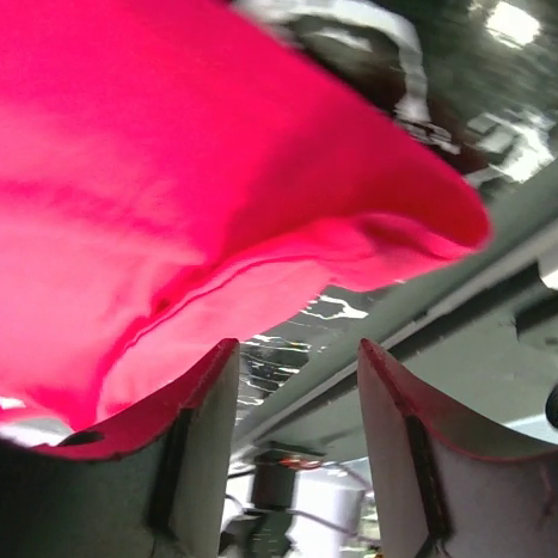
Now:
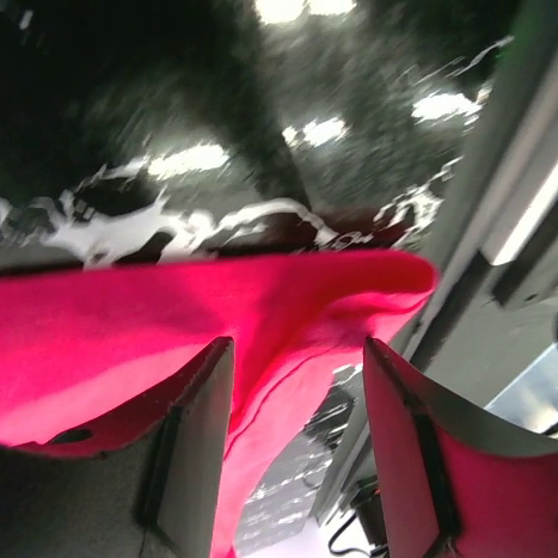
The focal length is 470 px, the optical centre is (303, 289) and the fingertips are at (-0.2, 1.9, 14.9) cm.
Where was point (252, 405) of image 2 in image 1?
[226, 270]
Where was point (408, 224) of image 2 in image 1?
[498, 159]
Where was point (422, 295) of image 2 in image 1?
[463, 250]
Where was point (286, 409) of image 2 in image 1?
[256, 297]
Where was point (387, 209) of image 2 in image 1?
[492, 123]
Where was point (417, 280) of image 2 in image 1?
[469, 231]
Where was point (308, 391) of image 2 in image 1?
[289, 291]
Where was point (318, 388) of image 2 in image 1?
[299, 295]
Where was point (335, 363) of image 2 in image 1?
[331, 278]
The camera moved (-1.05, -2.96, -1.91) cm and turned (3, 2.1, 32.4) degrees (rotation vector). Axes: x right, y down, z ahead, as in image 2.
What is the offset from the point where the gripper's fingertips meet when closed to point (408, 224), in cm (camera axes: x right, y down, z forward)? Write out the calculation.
Same point in image 1: (498, 159)
Lens distortion: small
With the camera's turn undone = (498, 159) rotated by (-3, -2.1, -32.4) degrees = (386, 109)
Shift in y = 109 - 224 = -115 px
Pixels from centre = 109 - 289 = -180 px
Depth = (focal length * move down - pixels from centre * move ahead) / shift = (470 * (-2.96) - (-180) * (-1.91)) / (-115) = (-1391.2 - 343.8) / (-115) = -1735 / (-115) = 15.1 cm
Right of the camera = (x - centre x) * depth / focal length = (408 - 303) * 15.1 / 470 = 3.4 cm
Down from the camera = (y - centre y) * depth / focal length = (224 - 289) * 15.1 / 470 = -2.1 cm
From the fingertips = (right, down, depth) - fingertips = (3.4, -2.1, 15.1) - (-0.2, 1.9, 14.9) = (3.6, -4.0, 0.2) cm
Is that point where the fingertips would close? no
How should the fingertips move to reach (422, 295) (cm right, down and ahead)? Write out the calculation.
Same point in image 1: (463, 250)
Lens distortion: small
With the camera's turn undone = (463, 250) rotated by (-3, -2.1, -32.4) degrees = (406, 200)
Shift in y = 200 - 295 = -95 px
Pixels from centre = 200 - 289 = -89 px
Depth = (focal length * move down - pixels from centre * move ahead) / shift = (470 * (-2.96) - (-89) * (-1.91)) / (-95) = (-1391.2 - 169.99) / (-95) = -1561.19 / (-95) = 16.4 cm
Right of the camera = (x - centre x) * depth / focal length = (422 - 303) * 16.4 / 470 = 4.2 cm
Down from the camera = (y - centre y) * depth / focal length = (295 - 289) * 16.4 / 470 = 0.2 cm
From the fingertips = (right, down, depth) - fingertips = (4.2, 0.2, 16.4) - (-0.2, 1.9, 14.9) = (4.4, -1.7, 1.5) cm
Is that point where the fingertips would close? no
